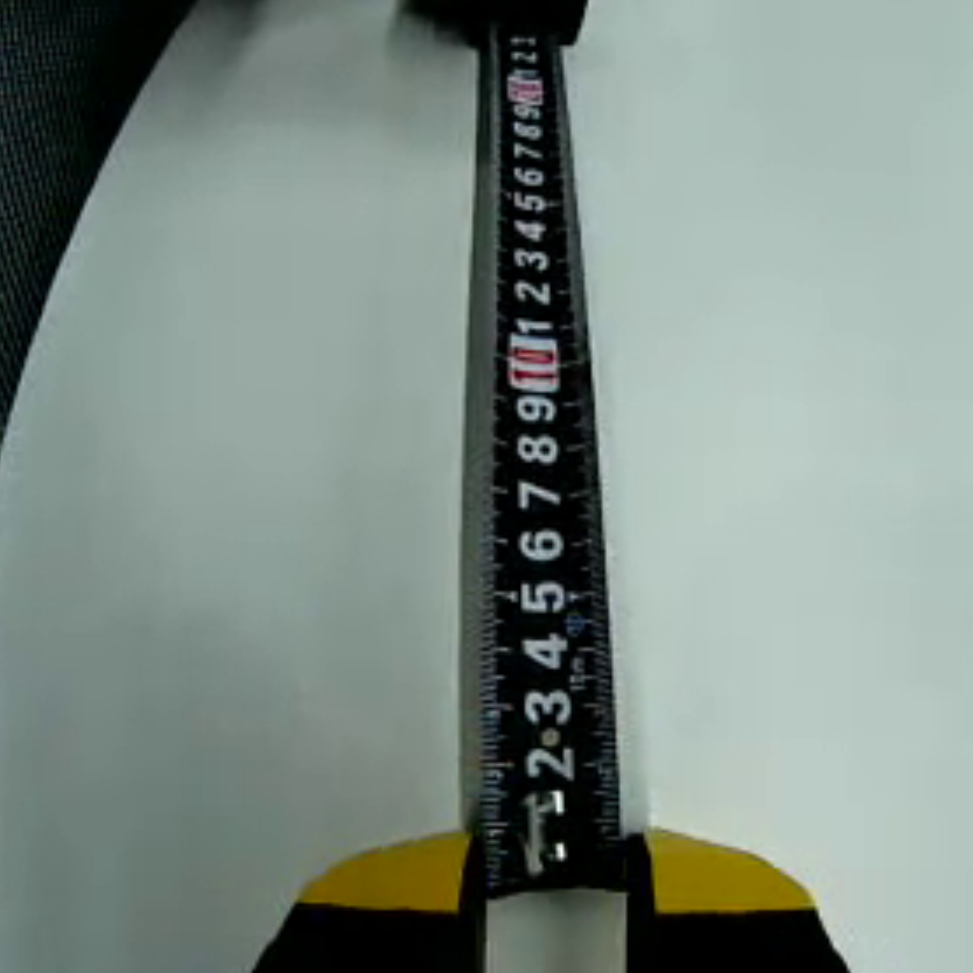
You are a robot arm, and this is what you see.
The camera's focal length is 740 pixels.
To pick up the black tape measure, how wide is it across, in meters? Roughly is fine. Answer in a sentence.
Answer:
The black tape measure measures 0.02 m across.
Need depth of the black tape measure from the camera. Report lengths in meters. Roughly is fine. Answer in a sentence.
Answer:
The estimated depth of the black tape measure from the camera is 0.12 m.
